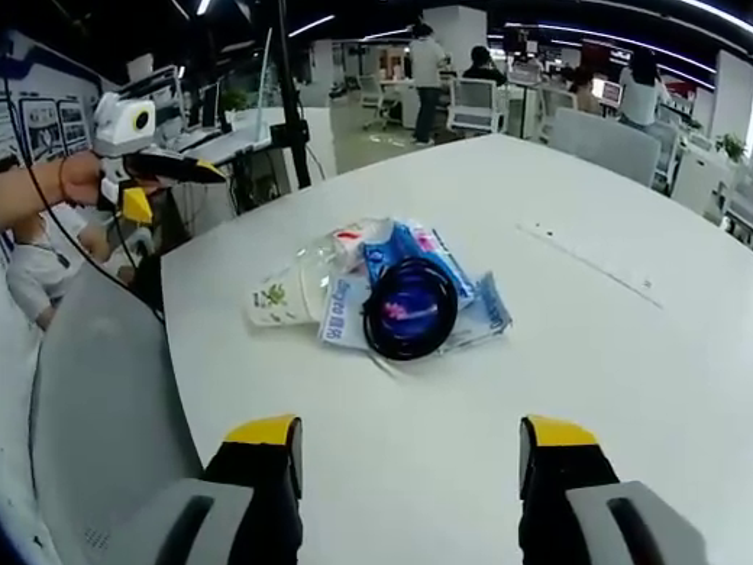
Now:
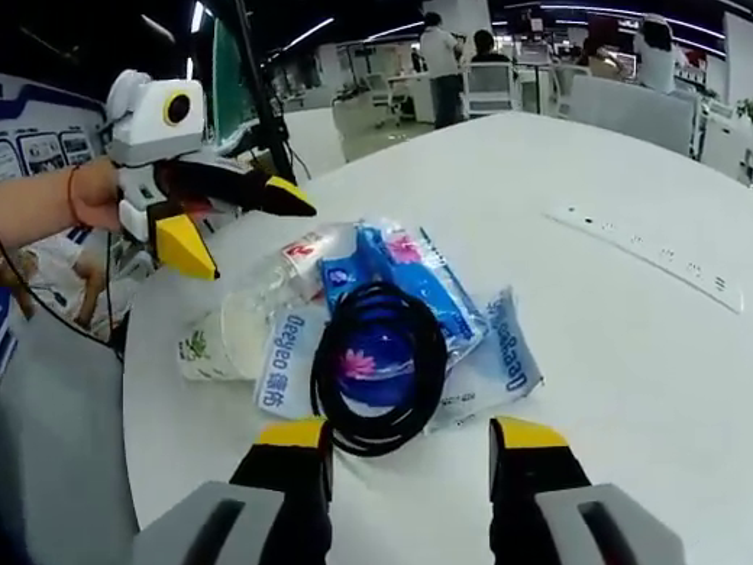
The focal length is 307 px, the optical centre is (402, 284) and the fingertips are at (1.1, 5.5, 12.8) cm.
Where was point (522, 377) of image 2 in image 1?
[499, 320]
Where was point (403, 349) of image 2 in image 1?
[430, 300]
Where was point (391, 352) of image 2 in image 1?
[423, 301]
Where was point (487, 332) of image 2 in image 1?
[476, 296]
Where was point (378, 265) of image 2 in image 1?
[408, 250]
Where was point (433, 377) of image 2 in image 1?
[448, 317]
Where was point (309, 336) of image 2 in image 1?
[356, 294]
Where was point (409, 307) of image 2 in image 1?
[434, 275]
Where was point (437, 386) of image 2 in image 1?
[450, 323]
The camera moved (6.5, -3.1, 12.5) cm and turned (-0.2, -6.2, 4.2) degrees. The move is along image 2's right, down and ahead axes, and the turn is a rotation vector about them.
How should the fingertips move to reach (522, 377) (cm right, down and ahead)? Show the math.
Same point in image 1: (499, 320)
Lens distortion: too large to triangulate
Depth ≈ 17.8 cm
Right of the camera ≈ 7.6 cm
Down from the camera ≈ 5.9 cm
From the fingertips = (right, down, depth) - fingertips = (7.6, 5.9, 17.8) - (1.1, 5.5, 12.8) = (6.5, 0.4, 5.0) cm
Would closing now pinch that exact spot? no
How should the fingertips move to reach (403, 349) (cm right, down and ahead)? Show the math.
Same point in image 1: (430, 300)
Lens distortion: small
Corrected for the turn = (430, 300) rotated by (0.2, 6.2, -4.2) degrees = (465, 296)
Disparity in x = 465 - 403 = 62 px
Pixels from centre = 465 - 402 = 63 px
Depth = (focal length * move right - pixels from centre * move ahead) / disparity = (307 * 6.5 - 63 * 12.5) / 62 = (1995.5 - 787.5) / 62 = 1208 / 62 = 19.5 cm
Right of the camera = (x - centre x) * depth / focal length = (403 - 402) * 19.5 / 307 = 0.1 cm
Down from the camera = (y - centre y) * depth / focal length = (349 - 284) * 19.5 / 307 = 4.1 cm
From the fingertips = (right, down, depth) - fingertips = (0.1, 4.1, 19.5) - (1.1, 5.5, 12.8) = (-1.0, -1.4, 6.7) cm
Would closing now pinch that exact spot? no
